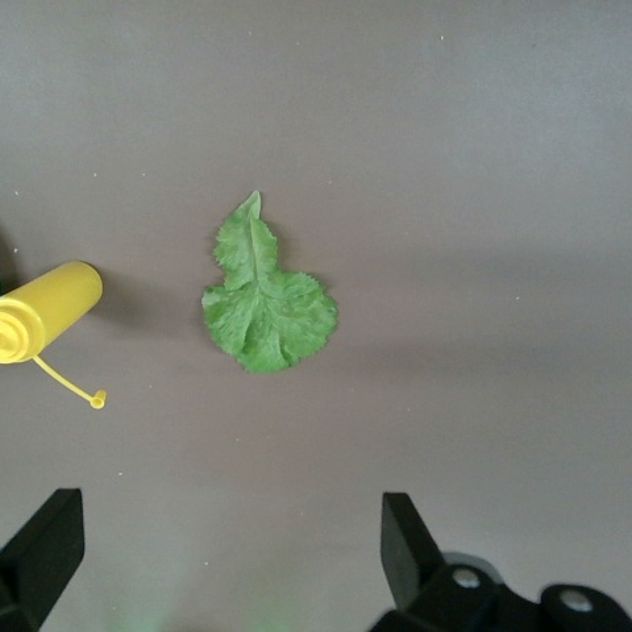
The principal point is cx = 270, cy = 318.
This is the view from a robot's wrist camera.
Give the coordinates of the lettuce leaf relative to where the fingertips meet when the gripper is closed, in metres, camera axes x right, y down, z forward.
[0.012, -0.061, 0.321]
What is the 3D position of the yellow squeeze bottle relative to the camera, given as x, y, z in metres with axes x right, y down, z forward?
[-0.167, 0.002, 0.342]
